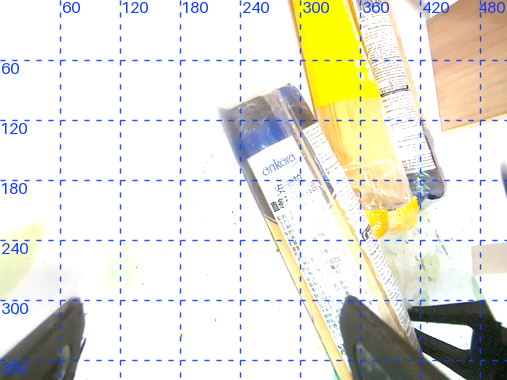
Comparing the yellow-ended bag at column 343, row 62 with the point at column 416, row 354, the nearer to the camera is the point at column 416, row 354.
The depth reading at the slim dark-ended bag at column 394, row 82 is 30.8 centimeters.
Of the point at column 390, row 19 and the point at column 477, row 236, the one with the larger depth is the point at column 477, row 236.
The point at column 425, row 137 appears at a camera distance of 31.3 centimeters.
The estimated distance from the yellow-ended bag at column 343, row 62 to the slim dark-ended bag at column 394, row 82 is 8.7 centimeters.
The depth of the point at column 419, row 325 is 30.4 centimeters.
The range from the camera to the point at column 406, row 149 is 30.5 centimeters.
